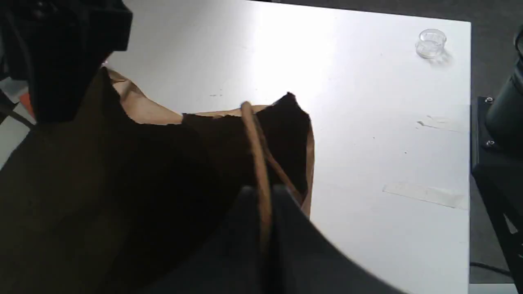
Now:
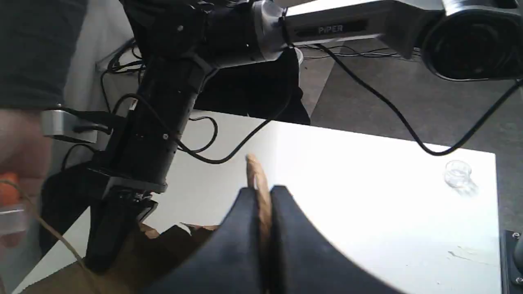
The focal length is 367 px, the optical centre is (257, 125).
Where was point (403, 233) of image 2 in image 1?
[370, 106]
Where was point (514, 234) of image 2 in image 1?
[487, 99]
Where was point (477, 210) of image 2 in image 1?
[448, 80]
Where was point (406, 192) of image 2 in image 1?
[376, 66]
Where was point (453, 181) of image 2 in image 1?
[426, 52]
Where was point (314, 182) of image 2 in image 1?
[277, 61]
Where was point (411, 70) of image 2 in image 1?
out of view
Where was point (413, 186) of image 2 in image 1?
[383, 60]
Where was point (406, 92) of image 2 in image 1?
out of view
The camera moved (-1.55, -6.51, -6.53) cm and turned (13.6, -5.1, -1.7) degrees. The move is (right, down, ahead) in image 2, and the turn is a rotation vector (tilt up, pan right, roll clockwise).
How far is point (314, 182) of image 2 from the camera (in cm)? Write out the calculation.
Same point in image 1: (277, 61)
Lens distortion: small
Corrected for the turn = (277, 61) rotated by (-13.6, 5.1, 1.7) degrees = (310, 150)
Disparity in y = 150 − 182 = -32 px
Pixels from centre = 150 − 125 = 25 px
Depth = (focal length × move down − pixels from centre × move ahead) ÷ disparity = (367 × (-6.51) − 25 × (-6.53)) ÷ (-32) = (-2389.17 − (-163.25)) ÷ (-32) = -2225.92 ÷ (-32) = 69.6 cm
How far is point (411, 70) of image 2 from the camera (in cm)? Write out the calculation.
Same point in image 1: out of view, so can't triangulate
Depth by eye ≈ 210.9 cm
